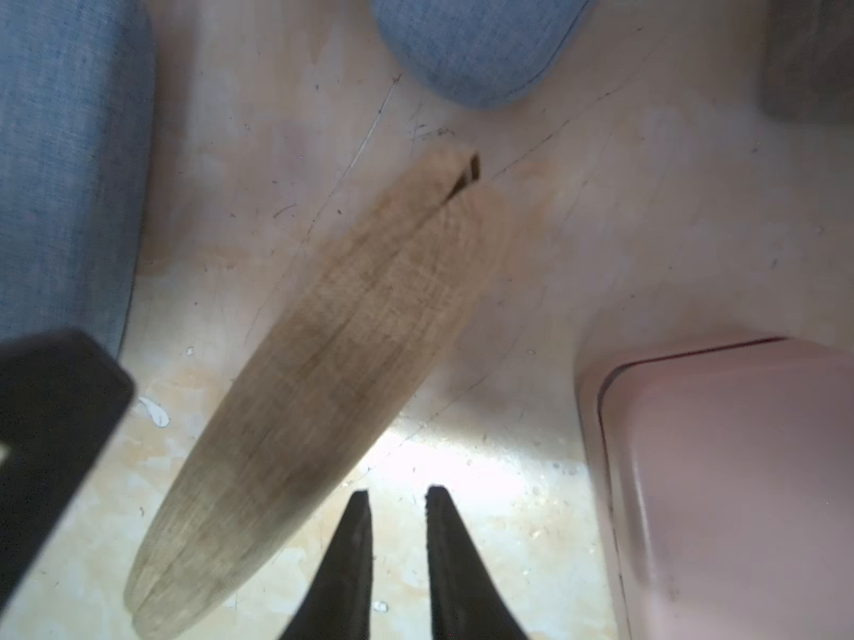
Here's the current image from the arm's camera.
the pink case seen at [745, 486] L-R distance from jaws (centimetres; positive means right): 10.0
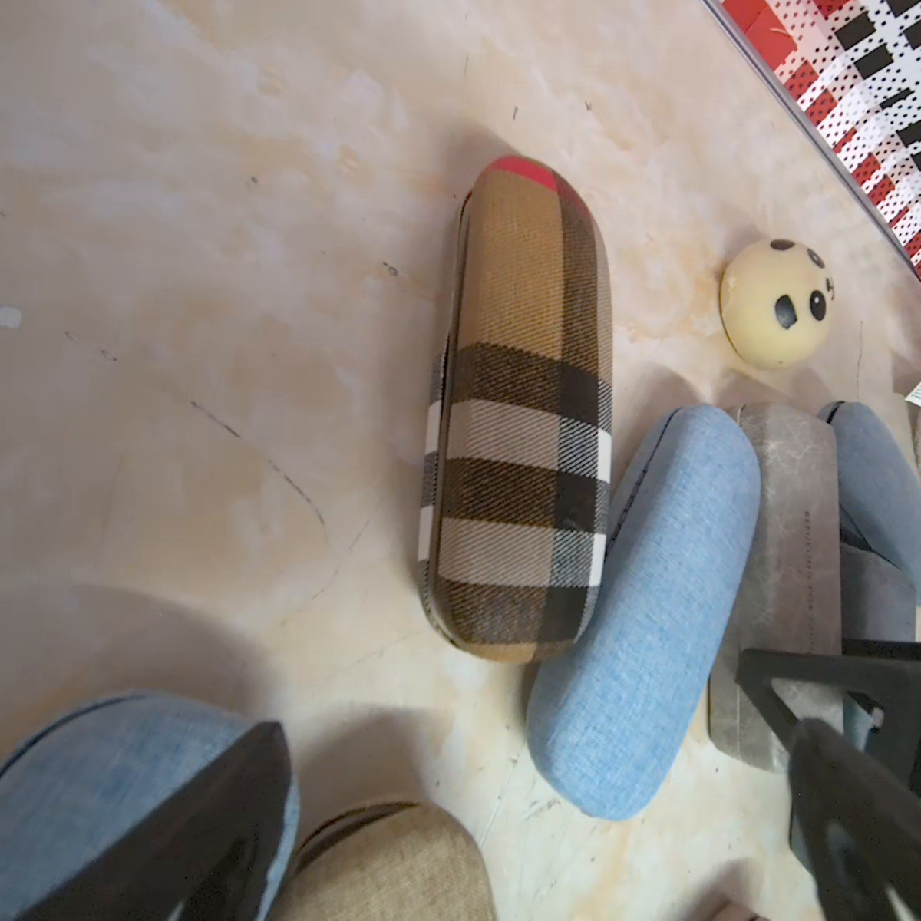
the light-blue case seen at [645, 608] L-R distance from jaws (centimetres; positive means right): 3.9
